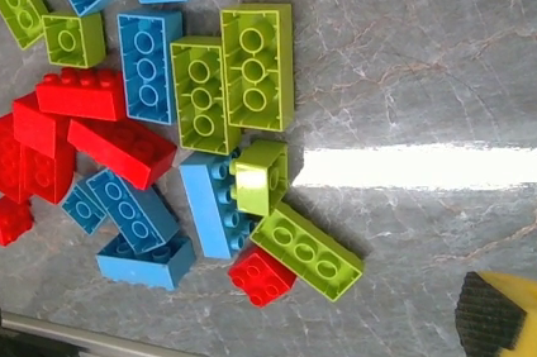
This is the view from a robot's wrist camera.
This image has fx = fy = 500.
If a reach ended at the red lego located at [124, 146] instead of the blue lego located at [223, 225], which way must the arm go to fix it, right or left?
right

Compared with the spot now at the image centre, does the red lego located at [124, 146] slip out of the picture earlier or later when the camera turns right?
earlier

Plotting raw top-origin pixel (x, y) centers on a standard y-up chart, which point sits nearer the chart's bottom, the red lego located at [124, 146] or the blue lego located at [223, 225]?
the red lego

